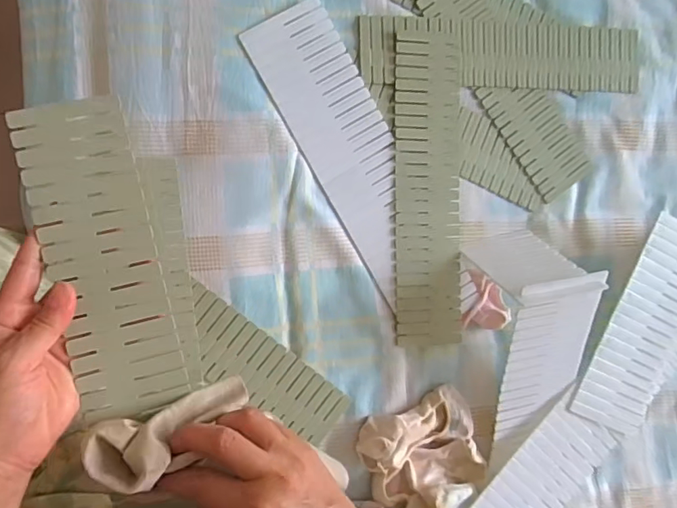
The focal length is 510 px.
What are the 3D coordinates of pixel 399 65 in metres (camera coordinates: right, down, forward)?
(0.060, -0.190, 0.523)

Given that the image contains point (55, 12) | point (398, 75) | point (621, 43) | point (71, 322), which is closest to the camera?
point (71, 322)

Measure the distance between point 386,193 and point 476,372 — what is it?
8.63 inches

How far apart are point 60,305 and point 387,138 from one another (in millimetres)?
347

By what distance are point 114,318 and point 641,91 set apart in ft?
1.945

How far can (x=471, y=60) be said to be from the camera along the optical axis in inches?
21.53

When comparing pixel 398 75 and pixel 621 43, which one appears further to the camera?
pixel 621 43

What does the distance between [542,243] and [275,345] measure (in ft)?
0.975

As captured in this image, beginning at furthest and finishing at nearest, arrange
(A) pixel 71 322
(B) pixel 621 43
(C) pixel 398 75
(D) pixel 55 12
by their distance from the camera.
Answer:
1. (B) pixel 621 43
2. (C) pixel 398 75
3. (D) pixel 55 12
4. (A) pixel 71 322

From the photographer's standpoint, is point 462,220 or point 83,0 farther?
point 462,220

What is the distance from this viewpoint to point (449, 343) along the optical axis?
21.86 inches

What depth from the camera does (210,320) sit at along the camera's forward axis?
0.479 metres

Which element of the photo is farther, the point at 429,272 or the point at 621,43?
the point at 621,43

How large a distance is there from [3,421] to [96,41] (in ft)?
1.114

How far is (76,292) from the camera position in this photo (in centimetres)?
31.4

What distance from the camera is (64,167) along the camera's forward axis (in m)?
0.307

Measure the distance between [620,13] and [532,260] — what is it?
0.971 ft

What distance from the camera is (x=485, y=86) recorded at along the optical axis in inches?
21.80

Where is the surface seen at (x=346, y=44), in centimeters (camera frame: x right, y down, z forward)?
(0.7, -20.9, 51.0)

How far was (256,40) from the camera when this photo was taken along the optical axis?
0.480 meters

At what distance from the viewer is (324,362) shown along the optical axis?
0.520 metres

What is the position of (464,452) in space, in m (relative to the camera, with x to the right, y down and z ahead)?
(0.125, 0.201, 0.549)

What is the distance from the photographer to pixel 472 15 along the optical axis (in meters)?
0.546
